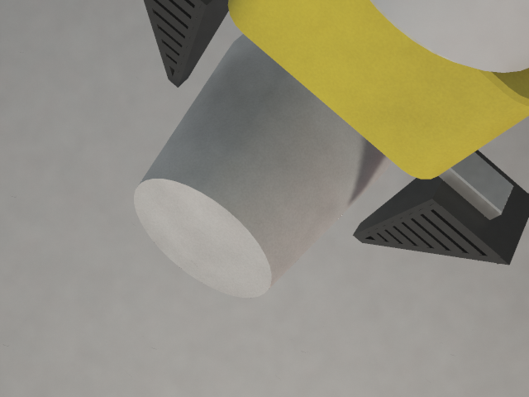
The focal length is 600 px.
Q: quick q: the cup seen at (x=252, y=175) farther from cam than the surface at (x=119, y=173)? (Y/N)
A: N
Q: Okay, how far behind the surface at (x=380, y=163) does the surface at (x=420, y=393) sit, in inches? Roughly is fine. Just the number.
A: 31
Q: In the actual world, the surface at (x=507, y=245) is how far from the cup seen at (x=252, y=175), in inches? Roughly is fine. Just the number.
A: 3
